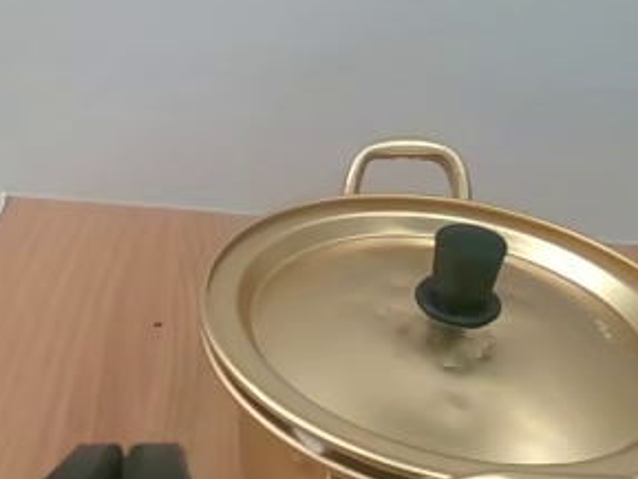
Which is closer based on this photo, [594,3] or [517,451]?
[517,451]

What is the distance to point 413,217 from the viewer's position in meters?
0.350

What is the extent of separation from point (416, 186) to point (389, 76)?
0.068 metres

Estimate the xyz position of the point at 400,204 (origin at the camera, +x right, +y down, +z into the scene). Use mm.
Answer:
(32, -14, 355)

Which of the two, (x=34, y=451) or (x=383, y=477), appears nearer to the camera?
(x=383, y=477)

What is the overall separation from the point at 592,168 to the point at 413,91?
0.112m

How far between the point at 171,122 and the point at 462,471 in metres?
0.308

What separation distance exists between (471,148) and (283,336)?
0.248 metres

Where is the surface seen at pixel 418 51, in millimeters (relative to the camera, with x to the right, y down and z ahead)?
(51, -98, 462)

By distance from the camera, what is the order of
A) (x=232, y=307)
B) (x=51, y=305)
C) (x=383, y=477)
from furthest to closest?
(x=51, y=305), (x=232, y=307), (x=383, y=477)

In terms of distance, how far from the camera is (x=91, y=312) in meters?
0.402

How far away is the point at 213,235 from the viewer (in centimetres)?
48.1

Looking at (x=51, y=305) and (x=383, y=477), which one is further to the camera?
(x=51, y=305)

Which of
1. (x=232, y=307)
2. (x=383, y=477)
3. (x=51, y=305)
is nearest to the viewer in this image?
(x=383, y=477)

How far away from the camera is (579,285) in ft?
1.081

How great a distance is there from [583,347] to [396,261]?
7.3 centimetres

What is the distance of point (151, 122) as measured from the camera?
475mm

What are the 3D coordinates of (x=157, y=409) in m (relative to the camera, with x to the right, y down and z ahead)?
(-0.066, 0.070, 0.347)

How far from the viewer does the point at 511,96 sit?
1.561 ft

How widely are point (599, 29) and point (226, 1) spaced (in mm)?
191

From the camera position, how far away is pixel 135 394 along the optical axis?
353mm

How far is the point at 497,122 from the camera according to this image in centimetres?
48.3

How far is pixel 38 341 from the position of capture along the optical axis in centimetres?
37.7
